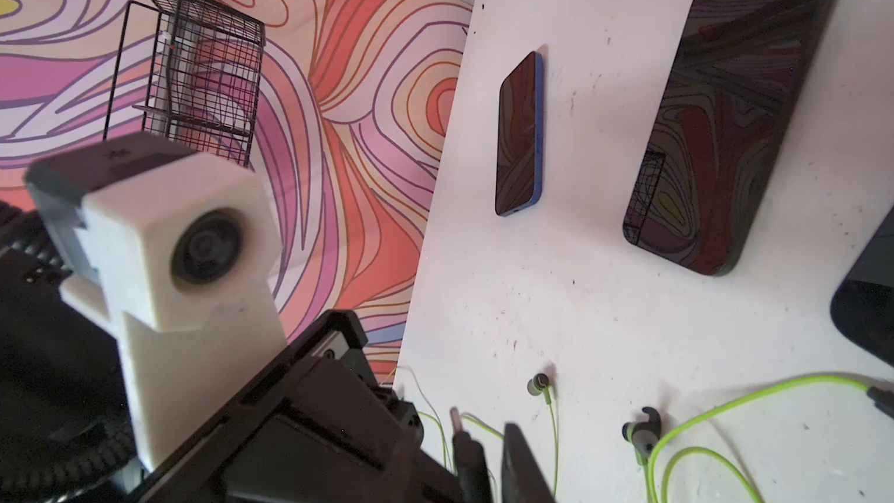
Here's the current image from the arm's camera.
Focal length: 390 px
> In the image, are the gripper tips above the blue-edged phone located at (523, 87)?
no
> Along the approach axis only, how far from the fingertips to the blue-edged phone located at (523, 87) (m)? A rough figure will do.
0.36
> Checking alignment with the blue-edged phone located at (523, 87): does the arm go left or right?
right
